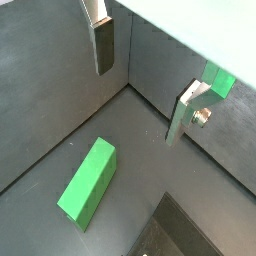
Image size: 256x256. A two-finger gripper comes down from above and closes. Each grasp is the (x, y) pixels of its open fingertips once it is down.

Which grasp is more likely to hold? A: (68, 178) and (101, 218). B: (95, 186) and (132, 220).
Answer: A

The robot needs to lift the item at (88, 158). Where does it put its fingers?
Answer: [[78, 166], [109, 198]]

